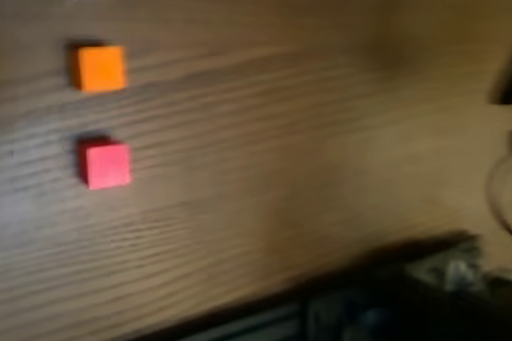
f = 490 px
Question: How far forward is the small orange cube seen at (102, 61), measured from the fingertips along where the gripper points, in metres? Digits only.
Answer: 0.222

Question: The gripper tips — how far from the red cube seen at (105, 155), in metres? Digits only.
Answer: 0.229

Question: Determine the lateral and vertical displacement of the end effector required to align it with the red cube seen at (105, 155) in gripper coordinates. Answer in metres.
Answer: left 0.072, down 0.078

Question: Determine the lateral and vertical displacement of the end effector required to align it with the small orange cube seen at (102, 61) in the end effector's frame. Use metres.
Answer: left 0.074, down 0.022

